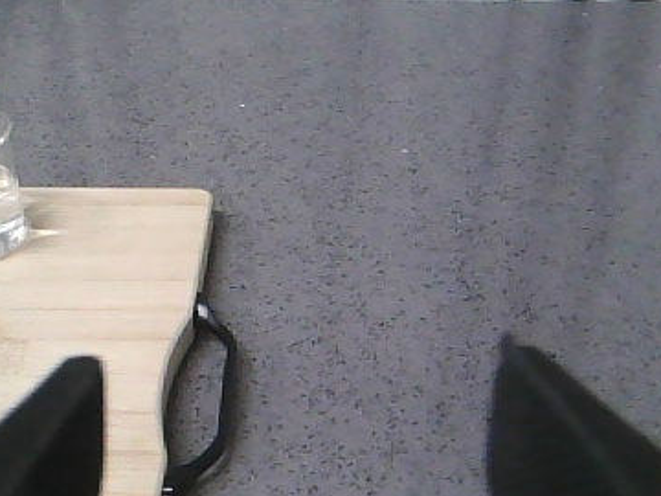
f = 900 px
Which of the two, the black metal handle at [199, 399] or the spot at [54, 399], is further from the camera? Out of the black metal handle at [199, 399] and the spot at [54, 399], the one further from the camera is the black metal handle at [199, 399].
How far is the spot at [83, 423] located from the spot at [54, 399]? Between the spot at [83, 423] and the spot at [54, 399], the distance is 0.011 meters.
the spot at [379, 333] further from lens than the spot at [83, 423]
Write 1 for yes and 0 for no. 1
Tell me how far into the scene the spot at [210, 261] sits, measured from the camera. In this image, the depth of the spot at [210, 261] is roughly 0.461 meters.
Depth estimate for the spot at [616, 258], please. The z-distance from the camera to the spot at [616, 258] is 0.470 meters.
